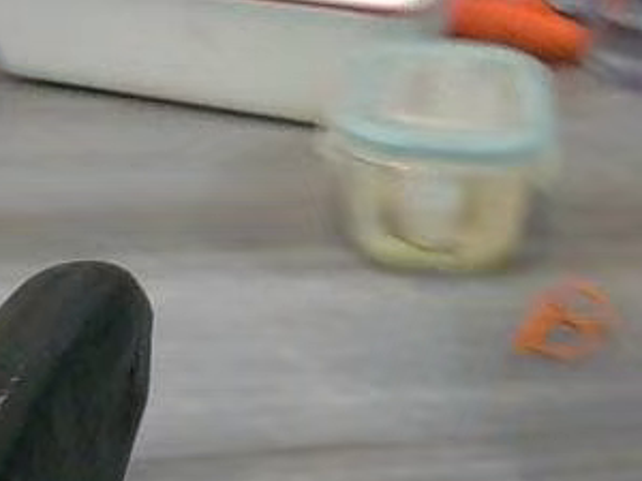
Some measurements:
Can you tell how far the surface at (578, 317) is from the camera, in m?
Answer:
Close to 0.239 m.
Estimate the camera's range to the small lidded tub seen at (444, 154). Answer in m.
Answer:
About 0.236 m from the camera.
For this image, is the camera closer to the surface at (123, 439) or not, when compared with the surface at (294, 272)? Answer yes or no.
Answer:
Yes.
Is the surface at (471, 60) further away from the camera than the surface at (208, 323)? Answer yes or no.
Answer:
Yes.
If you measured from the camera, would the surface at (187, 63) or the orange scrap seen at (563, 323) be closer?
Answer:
I'd say the orange scrap seen at (563, 323).
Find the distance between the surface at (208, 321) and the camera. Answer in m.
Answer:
0.239 m from the camera.
